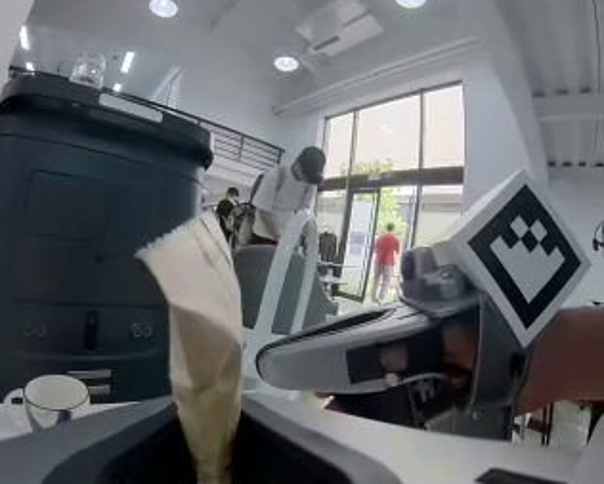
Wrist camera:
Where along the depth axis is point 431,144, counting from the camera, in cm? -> Approximately 537.0 centimetres.
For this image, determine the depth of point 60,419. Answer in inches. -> About 7.6 inches.
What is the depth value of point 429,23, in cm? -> Point 429,23 sits about 449.4 centimetres away.
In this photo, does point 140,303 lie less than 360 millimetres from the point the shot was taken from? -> nope
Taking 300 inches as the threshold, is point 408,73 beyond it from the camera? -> nope
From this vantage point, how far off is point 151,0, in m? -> That's 3.686 metres.
